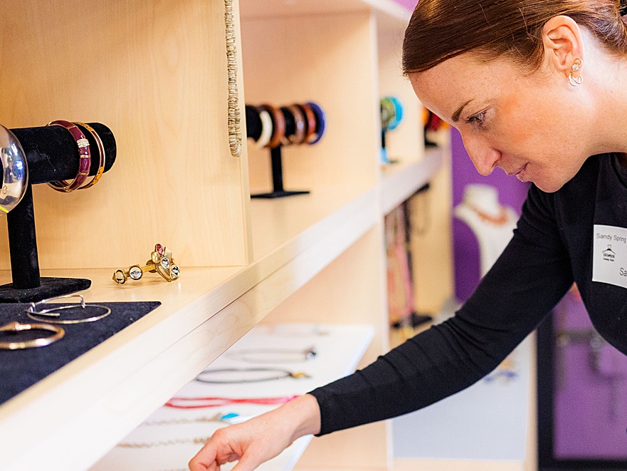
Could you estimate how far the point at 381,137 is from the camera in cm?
241

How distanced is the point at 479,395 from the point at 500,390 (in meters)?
0.09

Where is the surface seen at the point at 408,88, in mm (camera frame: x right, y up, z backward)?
(259, 400, -2586)

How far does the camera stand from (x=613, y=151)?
102 cm

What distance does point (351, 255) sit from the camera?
189cm

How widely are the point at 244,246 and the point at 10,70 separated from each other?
1.01 ft

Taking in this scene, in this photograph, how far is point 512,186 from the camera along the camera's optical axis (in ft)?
11.1

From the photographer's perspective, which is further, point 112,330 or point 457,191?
point 457,191

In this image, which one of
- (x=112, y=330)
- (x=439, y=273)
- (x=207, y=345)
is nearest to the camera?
(x=112, y=330)

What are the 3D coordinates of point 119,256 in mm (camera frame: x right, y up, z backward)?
(-207, -23, -1018)

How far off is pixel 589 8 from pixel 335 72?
0.96 meters

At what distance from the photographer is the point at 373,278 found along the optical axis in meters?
1.89

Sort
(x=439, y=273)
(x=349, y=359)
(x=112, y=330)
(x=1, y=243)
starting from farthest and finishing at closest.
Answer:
(x=439, y=273)
(x=349, y=359)
(x=1, y=243)
(x=112, y=330)

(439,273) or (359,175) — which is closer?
(359,175)

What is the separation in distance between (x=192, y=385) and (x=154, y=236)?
0.67m

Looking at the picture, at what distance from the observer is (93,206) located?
1.02 meters

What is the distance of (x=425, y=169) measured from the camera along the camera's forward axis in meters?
2.67

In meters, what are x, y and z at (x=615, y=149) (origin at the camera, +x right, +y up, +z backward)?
(0.33, 0.09, -1.01)

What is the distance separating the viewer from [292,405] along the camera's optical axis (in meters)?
1.14

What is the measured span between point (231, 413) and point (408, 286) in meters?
1.49

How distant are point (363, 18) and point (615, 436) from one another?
2.09 metres

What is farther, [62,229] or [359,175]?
[359,175]

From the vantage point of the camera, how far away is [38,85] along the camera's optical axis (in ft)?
3.32
